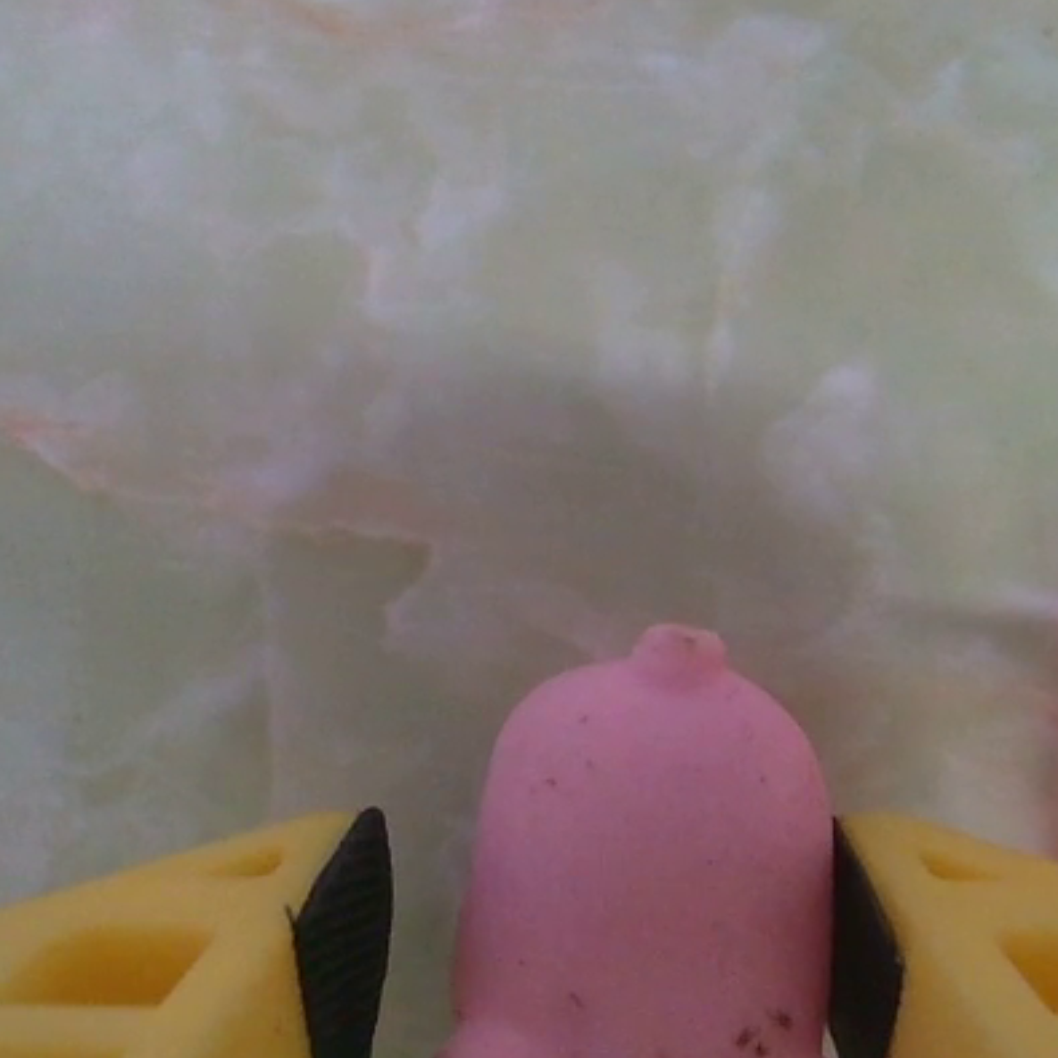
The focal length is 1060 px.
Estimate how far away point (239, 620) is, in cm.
10.2
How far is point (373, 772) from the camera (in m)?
0.10
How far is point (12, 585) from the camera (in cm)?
10.1
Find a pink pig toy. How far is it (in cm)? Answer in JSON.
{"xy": [646, 925], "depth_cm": 8.0}
